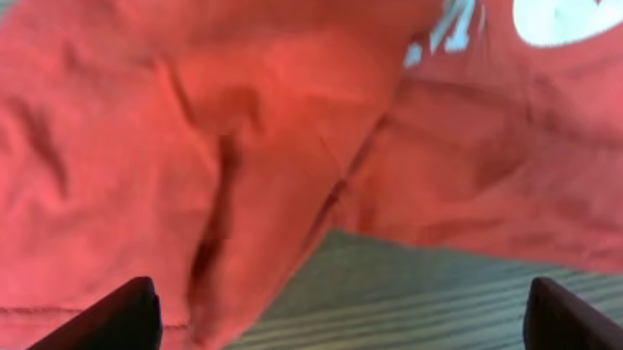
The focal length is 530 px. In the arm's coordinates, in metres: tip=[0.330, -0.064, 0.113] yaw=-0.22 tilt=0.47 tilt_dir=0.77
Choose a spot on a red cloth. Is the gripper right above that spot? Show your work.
Red cloth: at (612, 124)
Where the gripper would land: (264, 179)
Gap right in the image ≈ 0.175 m
Gap up in the image ≈ 0.020 m
Image right, in the arm's axes = (cos(yaw), sin(yaw)) = (cos(-0.22), sin(-0.22)) = (0.976, -0.218)
Image up, in the arm's axes = (-sin(yaw), cos(yaw)) = (0.218, 0.976)
Move = gap right × image right + gap up × image up = 0.175 × (0.976, -0.218) + 0.020 × (0.218, 0.976) = (0.175, -0.019) m
Target = tip + move = (0.330, -0.064) + (0.175, -0.019) = (0.505, -0.083) m
Distance to move = √(0.175² + (-0.019)²) = 0.176 m
Lined up (within 0.02 m)? 0.176 ≥ 0.02, so no
